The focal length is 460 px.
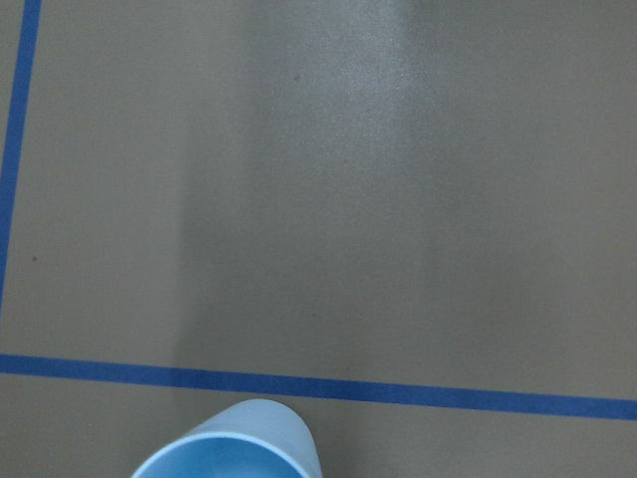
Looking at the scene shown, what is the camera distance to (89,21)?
25.8 cm

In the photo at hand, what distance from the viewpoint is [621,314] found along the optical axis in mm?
235

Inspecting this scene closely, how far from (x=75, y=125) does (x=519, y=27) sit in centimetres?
24.9

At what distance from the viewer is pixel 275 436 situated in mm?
169

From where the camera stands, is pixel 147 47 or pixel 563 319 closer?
pixel 563 319

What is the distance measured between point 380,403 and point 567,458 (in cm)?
9.7

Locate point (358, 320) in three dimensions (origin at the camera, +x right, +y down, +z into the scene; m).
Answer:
(0.021, 0.043, 0.240)

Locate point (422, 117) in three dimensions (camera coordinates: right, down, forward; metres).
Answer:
(0.056, -0.065, 0.247)

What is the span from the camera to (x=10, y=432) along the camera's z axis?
242mm

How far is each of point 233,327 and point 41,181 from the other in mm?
133

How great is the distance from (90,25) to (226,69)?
83 mm

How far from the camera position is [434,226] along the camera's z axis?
24.2cm

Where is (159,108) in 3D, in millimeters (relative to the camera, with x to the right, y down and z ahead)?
(-88, -71, 253)

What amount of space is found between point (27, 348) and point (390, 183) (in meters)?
0.213

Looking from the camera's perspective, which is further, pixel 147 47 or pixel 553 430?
pixel 147 47

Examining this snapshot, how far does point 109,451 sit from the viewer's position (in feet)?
0.785

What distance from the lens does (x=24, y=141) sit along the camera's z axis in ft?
0.834

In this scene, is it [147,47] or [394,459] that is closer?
[394,459]

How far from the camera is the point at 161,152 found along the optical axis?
25.1 centimetres

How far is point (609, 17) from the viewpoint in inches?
9.72

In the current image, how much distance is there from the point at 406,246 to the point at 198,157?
122 mm
